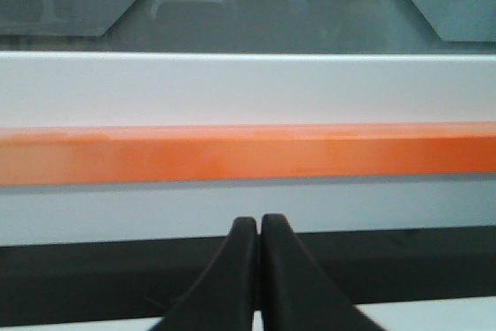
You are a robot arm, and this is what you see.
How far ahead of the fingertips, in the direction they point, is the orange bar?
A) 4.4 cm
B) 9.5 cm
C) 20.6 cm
B
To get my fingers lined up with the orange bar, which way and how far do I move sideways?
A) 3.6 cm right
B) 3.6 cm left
B
